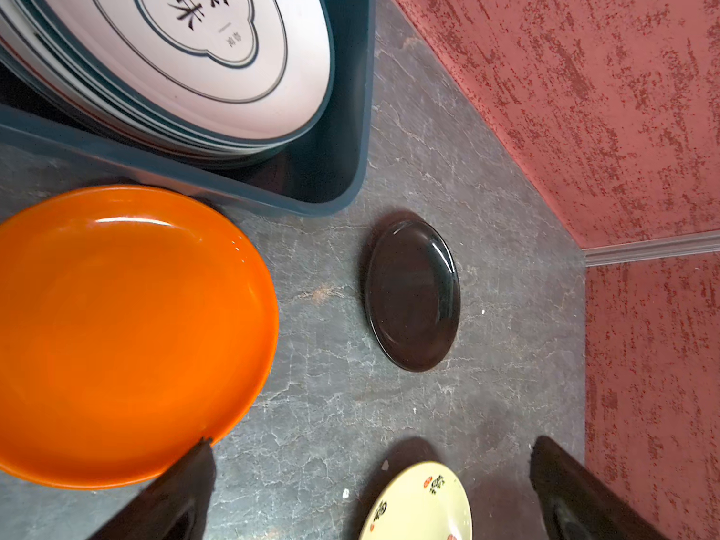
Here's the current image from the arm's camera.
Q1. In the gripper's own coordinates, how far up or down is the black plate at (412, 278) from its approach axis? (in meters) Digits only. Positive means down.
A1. 0.073

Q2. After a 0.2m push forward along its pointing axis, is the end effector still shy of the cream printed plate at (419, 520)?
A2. No

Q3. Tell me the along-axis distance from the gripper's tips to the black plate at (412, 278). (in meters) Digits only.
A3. 0.248

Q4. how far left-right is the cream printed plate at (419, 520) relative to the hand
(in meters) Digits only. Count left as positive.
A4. -0.048

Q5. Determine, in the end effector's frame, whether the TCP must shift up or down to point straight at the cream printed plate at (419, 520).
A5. down

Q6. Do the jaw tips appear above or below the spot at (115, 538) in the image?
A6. Above

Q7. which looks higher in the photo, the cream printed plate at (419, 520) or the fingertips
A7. The fingertips

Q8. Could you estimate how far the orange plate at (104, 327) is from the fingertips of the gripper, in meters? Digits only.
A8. 0.167

